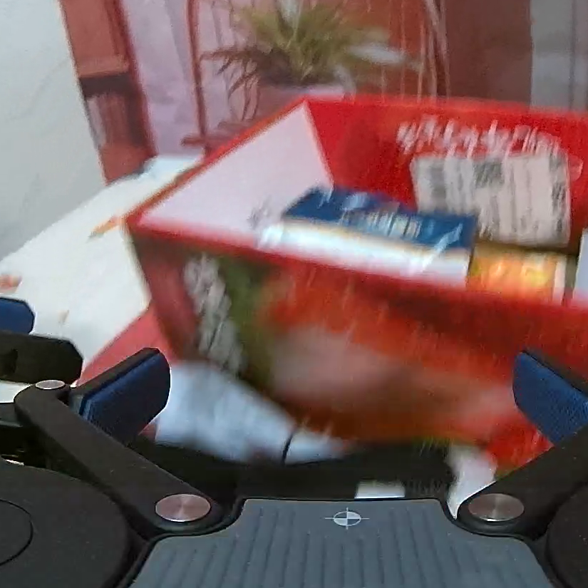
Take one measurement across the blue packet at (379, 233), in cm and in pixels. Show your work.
Physical span ≈ 14.5 cm
Opposite edges: (281, 216), (471, 250)
Span in the image = √((471 − 281)² + (250 − 216)²) = 193 px
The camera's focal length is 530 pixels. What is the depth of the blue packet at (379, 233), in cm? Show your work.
Distance from the camera = focal length × physical span ÷ span in the image = 530 × 14.5 ÷ 193 = 39.8 cm
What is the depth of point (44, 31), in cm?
105.0
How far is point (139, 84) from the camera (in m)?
0.913
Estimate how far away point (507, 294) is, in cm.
20.6
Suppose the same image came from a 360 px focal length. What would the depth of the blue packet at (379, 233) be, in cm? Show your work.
Distance from the camera = focal length × physical span ÷ span in the image = 360 × 14.5 ÷ 193 = 27.0 cm
